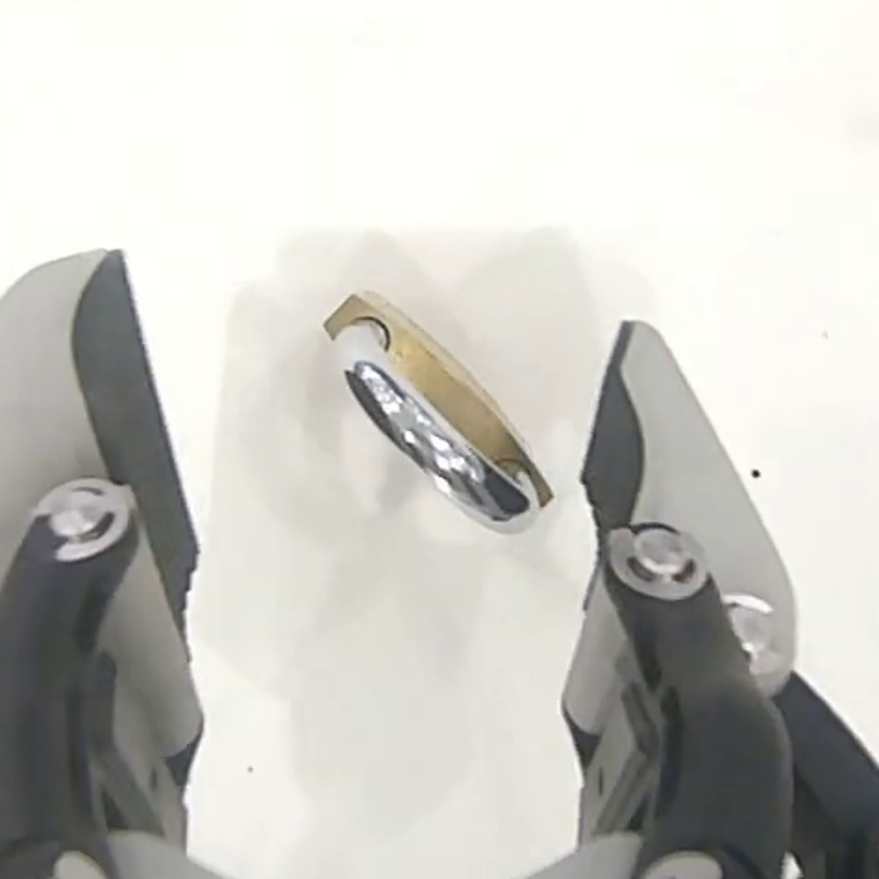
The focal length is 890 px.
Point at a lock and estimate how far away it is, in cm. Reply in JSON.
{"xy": [439, 439], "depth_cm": 14.2}
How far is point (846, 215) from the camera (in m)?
0.163
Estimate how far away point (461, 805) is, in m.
0.180
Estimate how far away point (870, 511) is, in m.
0.168
